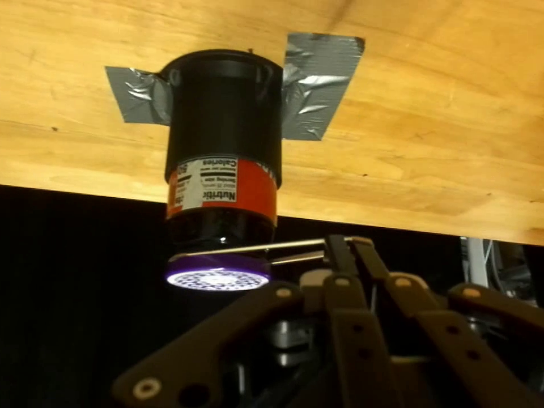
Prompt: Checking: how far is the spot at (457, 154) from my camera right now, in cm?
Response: 39.3 cm.

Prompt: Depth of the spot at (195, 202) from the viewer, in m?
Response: 0.240 m.

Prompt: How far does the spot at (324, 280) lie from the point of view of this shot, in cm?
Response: 12.8 cm.

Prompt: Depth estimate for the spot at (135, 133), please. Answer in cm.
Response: 36.2 cm.

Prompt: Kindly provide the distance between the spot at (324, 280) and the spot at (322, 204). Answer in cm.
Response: 39.1 cm.

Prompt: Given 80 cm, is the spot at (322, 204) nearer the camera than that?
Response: Yes.

